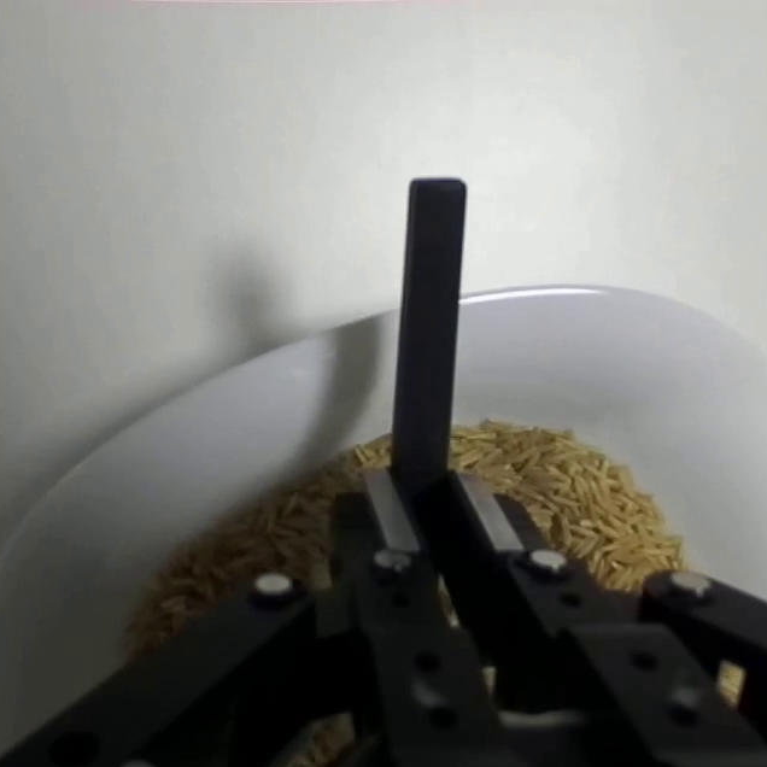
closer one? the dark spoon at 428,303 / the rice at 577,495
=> The dark spoon
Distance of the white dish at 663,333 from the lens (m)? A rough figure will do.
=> 0.20 metres
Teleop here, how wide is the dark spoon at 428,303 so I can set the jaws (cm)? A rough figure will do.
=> 1 centimetre
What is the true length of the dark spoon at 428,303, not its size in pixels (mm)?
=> 57 millimetres
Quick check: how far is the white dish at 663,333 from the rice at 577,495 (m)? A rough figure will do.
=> 0.04 metres
